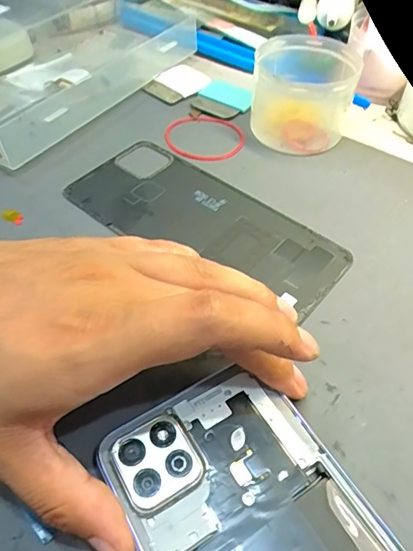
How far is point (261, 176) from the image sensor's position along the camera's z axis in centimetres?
28.2

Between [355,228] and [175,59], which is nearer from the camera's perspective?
[355,228]

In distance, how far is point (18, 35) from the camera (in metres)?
0.356

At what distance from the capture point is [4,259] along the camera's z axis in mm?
160

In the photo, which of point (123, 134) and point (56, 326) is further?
point (123, 134)

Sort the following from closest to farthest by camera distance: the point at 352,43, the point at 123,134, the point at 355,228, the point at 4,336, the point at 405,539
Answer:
the point at 4,336 → the point at 405,539 → the point at 355,228 → the point at 123,134 → the point at 352,43

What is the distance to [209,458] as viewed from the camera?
0.168m

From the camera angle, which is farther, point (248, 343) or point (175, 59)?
point (175, 59)

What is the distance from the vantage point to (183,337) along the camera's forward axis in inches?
5.49

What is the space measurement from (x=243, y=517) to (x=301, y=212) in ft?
0.530

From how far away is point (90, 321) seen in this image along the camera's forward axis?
0.465 ft

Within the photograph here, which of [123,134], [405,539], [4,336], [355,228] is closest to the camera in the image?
[4,336]

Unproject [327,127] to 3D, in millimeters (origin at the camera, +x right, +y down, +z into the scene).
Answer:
(80, -98, 305)

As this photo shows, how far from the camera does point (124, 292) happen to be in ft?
0.505

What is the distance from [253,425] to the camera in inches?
6.94

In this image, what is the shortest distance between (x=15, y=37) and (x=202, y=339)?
1.086 feet

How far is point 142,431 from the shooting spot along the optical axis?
171 millimetres

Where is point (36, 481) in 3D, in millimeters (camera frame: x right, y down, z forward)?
(-53, 64, 145)

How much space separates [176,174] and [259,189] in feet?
0.171

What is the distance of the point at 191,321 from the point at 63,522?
74 millimetres

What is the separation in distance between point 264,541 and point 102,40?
0.413 metres

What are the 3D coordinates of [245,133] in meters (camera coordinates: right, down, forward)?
(0.026, -0.095, 0.310)

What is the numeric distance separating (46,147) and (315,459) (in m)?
0.237
